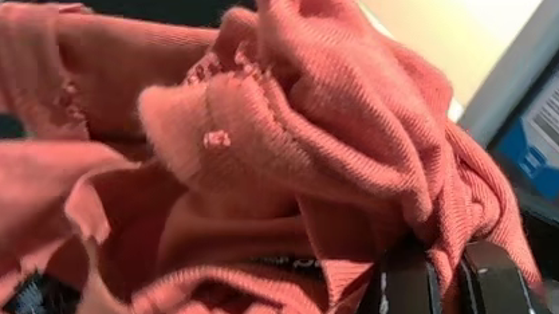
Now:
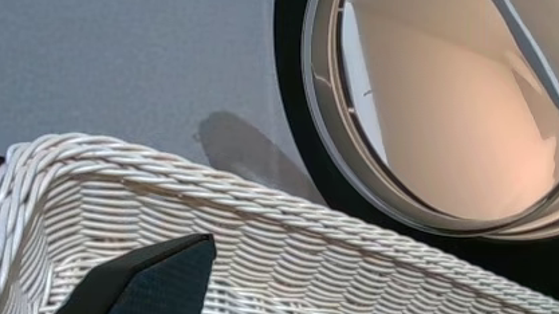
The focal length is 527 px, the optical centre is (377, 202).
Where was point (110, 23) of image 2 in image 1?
out of view
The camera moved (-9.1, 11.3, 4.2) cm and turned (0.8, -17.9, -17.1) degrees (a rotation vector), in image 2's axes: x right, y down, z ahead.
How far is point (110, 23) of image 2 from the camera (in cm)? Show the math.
In image 1: out of view, so can't triangulate
Depth ≈ 77.0 cm
